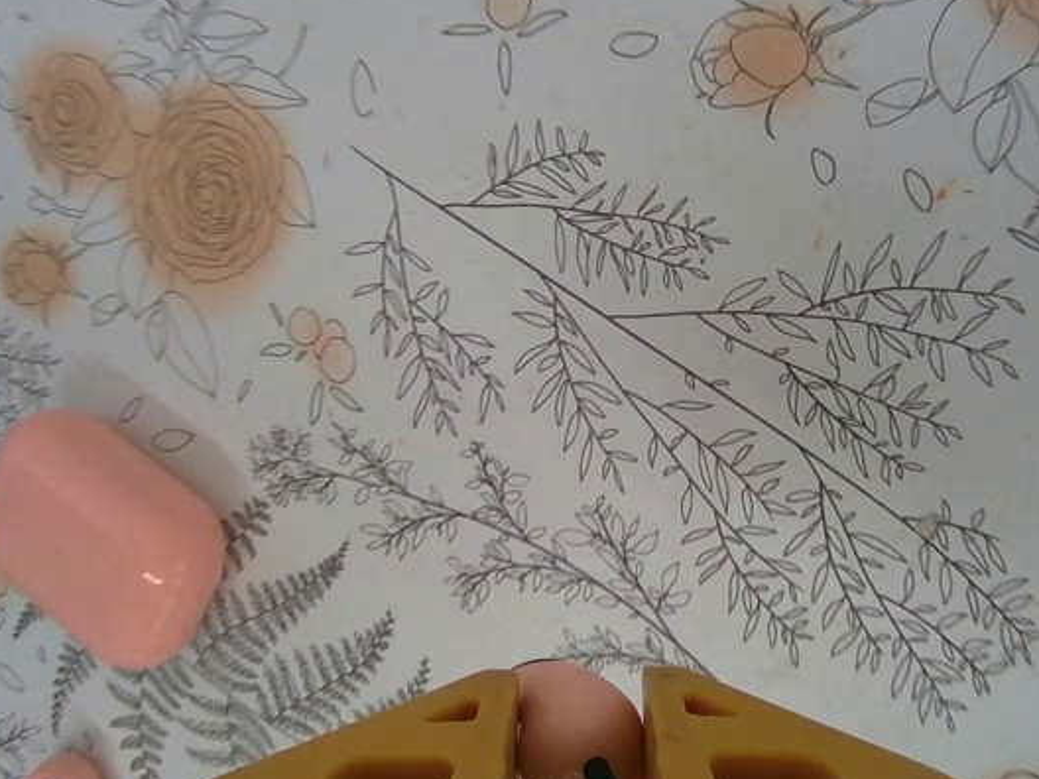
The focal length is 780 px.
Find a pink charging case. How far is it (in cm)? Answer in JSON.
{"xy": [91, 528], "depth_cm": 16.5}
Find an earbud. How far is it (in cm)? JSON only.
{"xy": [581, 732], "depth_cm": 8.4}
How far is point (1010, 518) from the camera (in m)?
0.127
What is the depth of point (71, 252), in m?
0.183
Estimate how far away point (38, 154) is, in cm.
18.2
